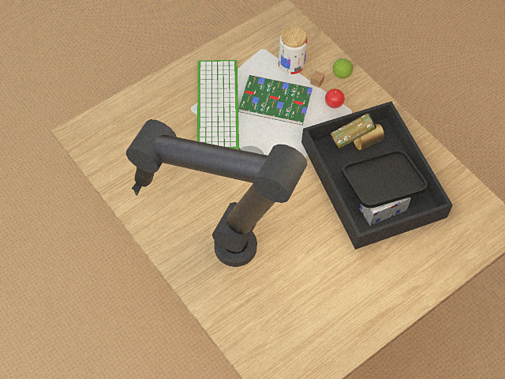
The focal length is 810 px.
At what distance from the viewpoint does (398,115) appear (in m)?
2.488

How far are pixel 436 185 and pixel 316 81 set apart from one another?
0.536 meters

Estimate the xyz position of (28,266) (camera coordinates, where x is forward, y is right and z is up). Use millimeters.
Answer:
(3009, -834, -287)

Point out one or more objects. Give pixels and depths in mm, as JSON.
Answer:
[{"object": "keyboard", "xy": [218, 103], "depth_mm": 2579}, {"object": "can", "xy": [353, 130], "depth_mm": 2402}]

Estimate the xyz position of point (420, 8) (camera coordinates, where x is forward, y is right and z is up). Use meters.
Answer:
(3.717, 0.776, 0.834)

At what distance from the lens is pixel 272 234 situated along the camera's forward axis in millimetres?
2351

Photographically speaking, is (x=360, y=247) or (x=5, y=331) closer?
(x=360, y=247)

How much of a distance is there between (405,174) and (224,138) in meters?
0.566

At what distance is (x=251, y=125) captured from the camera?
2.552 metres

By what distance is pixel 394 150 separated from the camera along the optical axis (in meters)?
2.432

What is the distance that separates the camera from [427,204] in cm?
240.8

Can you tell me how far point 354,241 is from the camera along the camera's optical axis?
2.310 m

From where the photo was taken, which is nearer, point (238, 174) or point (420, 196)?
point (238, 174)

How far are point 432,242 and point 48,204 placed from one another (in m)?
1.544

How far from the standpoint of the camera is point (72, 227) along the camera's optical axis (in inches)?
121.98

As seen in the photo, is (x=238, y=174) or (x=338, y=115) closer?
(x=238, y=174)

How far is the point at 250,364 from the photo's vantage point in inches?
84.59

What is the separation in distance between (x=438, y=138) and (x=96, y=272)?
148.3cm
